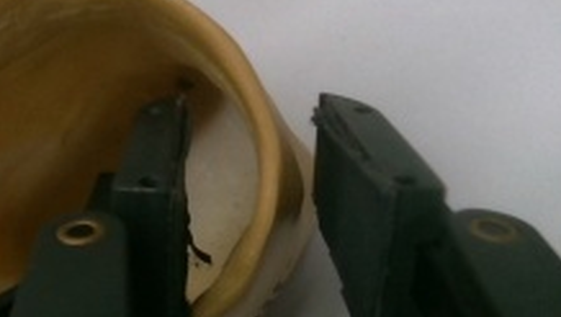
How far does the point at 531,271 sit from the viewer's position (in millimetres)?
69

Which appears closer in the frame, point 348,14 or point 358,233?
point 358,233

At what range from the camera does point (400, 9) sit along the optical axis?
0.158 m

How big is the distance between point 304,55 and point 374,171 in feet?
0.282

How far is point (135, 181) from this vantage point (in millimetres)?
77

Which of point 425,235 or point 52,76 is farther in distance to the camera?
point 52,76

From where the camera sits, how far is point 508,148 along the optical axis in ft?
0.464

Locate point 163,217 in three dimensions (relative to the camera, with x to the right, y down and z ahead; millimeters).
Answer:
(-16, 8, 76)

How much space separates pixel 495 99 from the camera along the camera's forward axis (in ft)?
0.476

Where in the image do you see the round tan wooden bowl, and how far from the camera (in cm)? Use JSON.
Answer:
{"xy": [34, 122], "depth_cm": 14.0}

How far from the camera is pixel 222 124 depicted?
15.6 cm

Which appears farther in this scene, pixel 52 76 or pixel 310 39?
pixel 310 39

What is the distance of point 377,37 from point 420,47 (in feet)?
0.039

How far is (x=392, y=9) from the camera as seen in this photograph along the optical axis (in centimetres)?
15.8

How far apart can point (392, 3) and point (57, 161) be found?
0.340 ft

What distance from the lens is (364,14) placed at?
0.160 m

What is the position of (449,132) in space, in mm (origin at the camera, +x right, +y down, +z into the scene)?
(41, -7, 146)

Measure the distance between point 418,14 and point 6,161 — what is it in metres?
0.118
